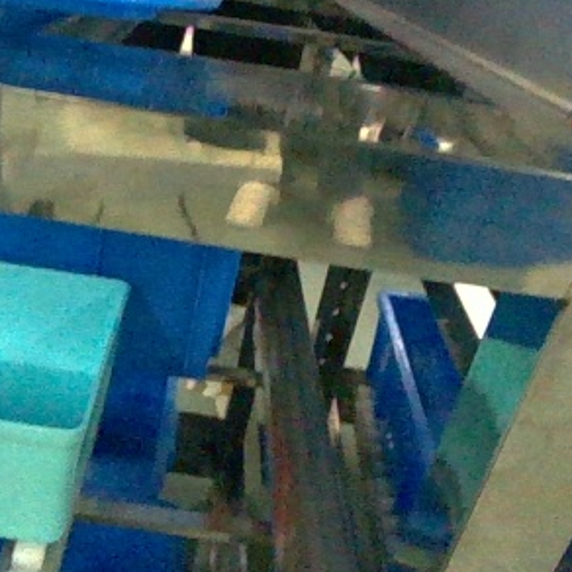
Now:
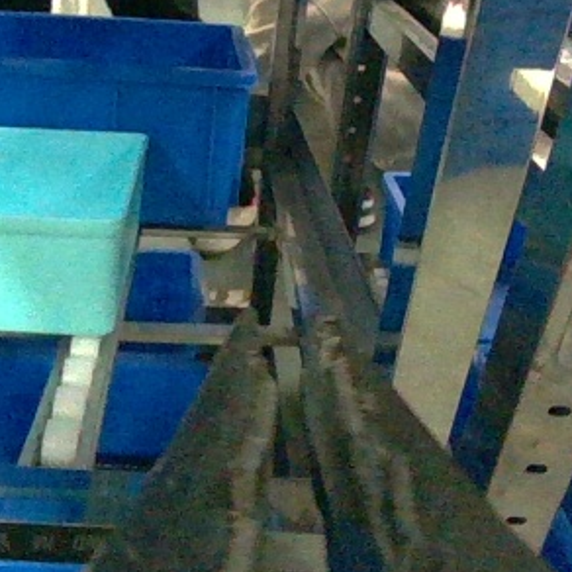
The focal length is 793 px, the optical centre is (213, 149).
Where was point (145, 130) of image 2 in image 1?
[129, 277]
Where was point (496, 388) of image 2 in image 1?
out of view
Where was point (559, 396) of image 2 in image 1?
out of view
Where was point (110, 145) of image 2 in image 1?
[90, 289]
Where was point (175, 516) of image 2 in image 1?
on the gripper
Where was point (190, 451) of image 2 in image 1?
on the gripper
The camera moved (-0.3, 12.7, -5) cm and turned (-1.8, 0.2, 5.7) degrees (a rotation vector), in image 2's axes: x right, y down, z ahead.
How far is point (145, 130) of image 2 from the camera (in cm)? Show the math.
Match in image 1: (129, 277)
Lens distortion: small
Without the rotation = (129, 277) rotated by (1.8, -0.2, -5.7) degrees = (138, 259)
Shift in y = 259 − 130 = 129 px
Pixels from centre = 259 − 149 = 110 px
Depth = (focal length × move down − pixels from centre × move ahead) ÷ shift = (793 × 12.7 − 110 × (-5)) ÷ 129 = (10071.1 − (-550)) ÷ 129 = 10621.1 ÷ 129 = 82.3 cm
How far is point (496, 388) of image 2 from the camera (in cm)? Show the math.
Match in image 1: out of view, so can't triangulate
Depth by eye ≈ 44.6 cm
